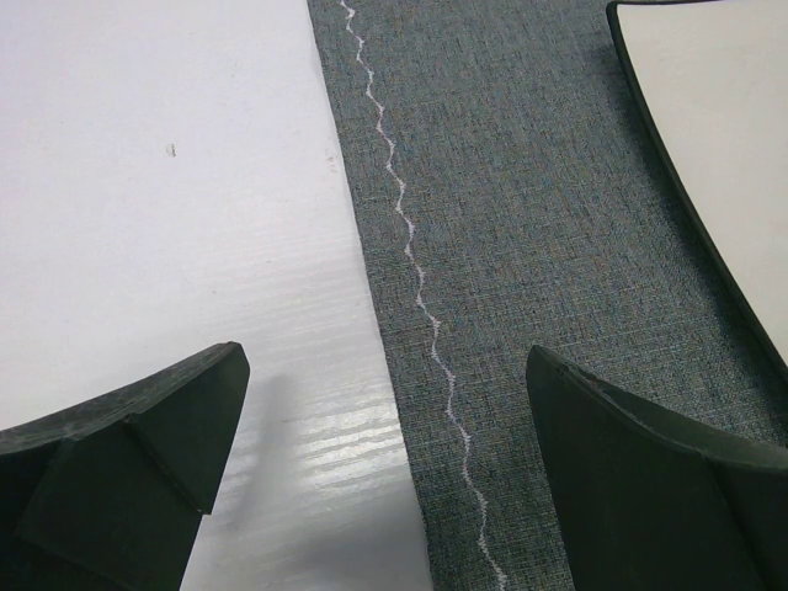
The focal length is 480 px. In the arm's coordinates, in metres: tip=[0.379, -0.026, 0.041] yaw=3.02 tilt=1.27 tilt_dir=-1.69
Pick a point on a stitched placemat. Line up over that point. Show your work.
Stitched placemat: pixel (528, 222)
Spot straight below the gripper: (386, 376)
Gap right in the image: about 0.058 m
Gap up in the image: about 0.066 m
Image right, in the arm's axes = (cos(yaw), sin(yaw)) = (cos(3.02), sin(3.02)) = (-0.993, 0.121)
Image up, in the arm's axes = (-sin(yaw), cos(yaw)) = (-0.121, -0.993)
Move = gap right * image right + gap up * image up = 0.058 * (-0.993, 0.121) + 0.066 * (-0.121, -0.993) = (-0.066, -0.059) m
New position = tip + move = (0.379, -0.026) + (-0.066, -0.059) = (0.313, -0.085) m
Distance to move = sqrt((-0.066)^2 + (-0.059)^2) = 0.089 m
Lined up already (within 0.02 m)? 0.089 >= 0.02, so no
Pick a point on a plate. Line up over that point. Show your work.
Plate: pixel (727, 124)
Spot straight below the gripper: (386, 376)
Gap right in the image: about 0.148 m
Gap up in the image: about 0.111 m
Image right, in the arm's axes = (cos(yaw), sin(yaw)) = (cos(3.02), sin(3.02)) = (-0.993, 0.121)
Image up, in the arm's axes = (-sin(yaw), cos(yaw)) = (-0.121, -0.993)
Move = gap right * image right + gap up * image up = 0.148 * (-0.993, 0.121) + 0.111 * (-0.121, -0.993) = (-0.160, -0.092) m
New position = tip + move = (0.379, -0.026) + (-0.160, -0.092) = (0.219, -0.118) m
Distance to move = sqrt((-0.160)^2 + (-0.092)^2) = 0.185 m
Lined up already (within 0.02 m)? 0.185 >= 0.02, so no
